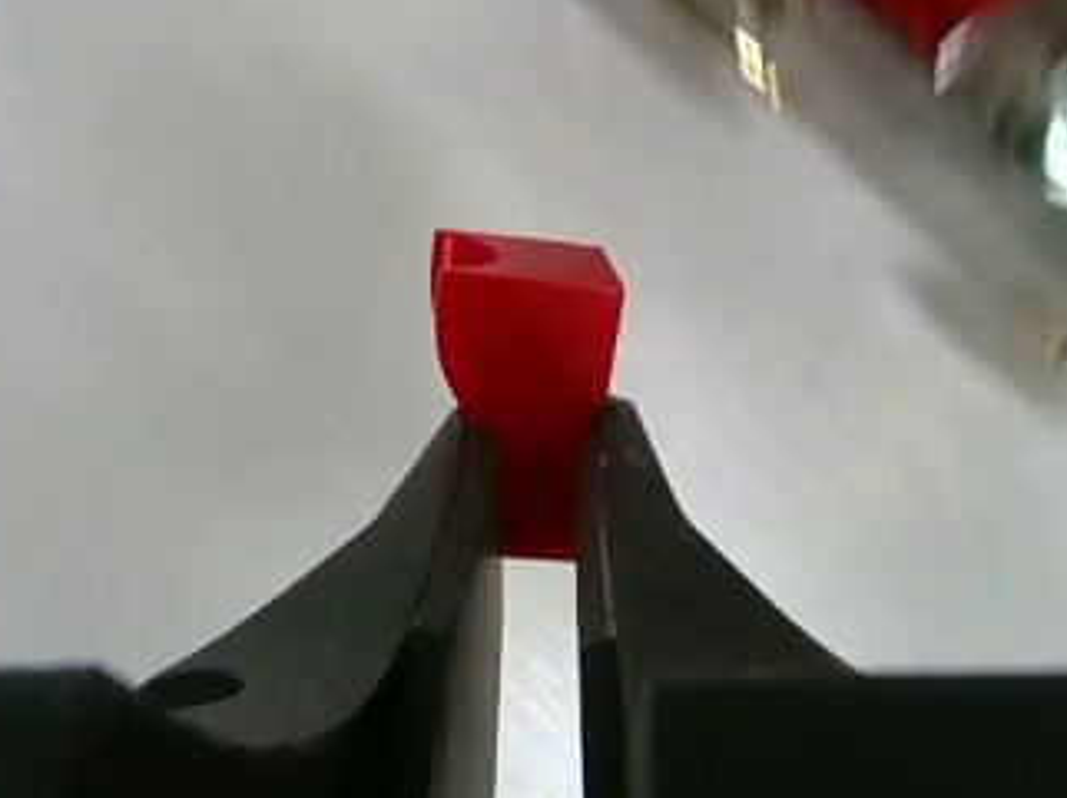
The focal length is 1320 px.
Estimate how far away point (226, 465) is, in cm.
24.1
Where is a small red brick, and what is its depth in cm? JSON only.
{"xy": [528, 329], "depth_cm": 13.1}
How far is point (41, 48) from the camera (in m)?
0.237
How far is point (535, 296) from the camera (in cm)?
12.9
